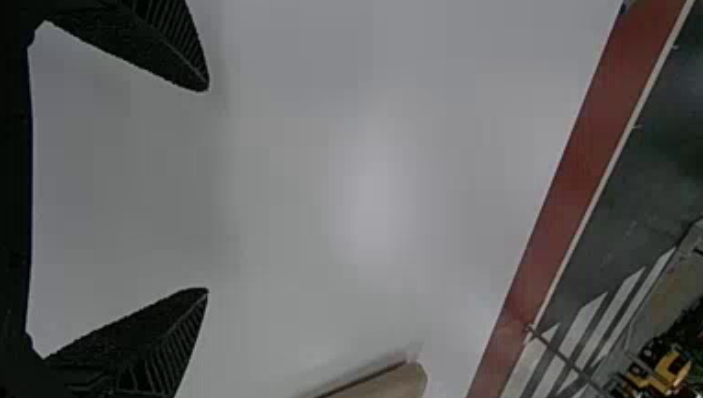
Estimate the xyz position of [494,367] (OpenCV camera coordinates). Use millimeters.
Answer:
(1180, 1388, 3245)

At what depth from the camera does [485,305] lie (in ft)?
1.819

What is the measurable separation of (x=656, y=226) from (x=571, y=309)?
1339mm

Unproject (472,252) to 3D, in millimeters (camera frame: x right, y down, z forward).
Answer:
(142, 62, 461)

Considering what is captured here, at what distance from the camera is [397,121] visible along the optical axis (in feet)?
0.984

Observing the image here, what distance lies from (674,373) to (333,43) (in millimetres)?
8847

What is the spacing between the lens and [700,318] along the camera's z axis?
7.551 m

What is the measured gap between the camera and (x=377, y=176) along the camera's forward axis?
31.8 cm

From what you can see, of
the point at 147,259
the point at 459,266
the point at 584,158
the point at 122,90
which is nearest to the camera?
the point at 122,90

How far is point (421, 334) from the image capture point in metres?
0.496

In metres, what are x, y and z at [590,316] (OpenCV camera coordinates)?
(2.512, 1.236, 4.092)

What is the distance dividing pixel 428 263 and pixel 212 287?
22.7cm

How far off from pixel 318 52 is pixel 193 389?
28.1 cm

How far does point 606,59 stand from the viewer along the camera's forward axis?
196.3 centimetres

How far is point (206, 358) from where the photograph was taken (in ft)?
1.043

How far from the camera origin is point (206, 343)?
1.015 feet

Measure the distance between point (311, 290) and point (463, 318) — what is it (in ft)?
0.926

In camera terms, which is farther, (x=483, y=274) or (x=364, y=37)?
(x=483, y=274)

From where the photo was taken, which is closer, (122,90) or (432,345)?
(122,90)

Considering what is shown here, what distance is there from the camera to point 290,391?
404 mm

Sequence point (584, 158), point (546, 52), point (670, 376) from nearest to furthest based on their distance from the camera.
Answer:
point (546, 52)
point (584, 158)
point (670, 376)

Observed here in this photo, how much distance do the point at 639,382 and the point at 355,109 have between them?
862.6 centimetres
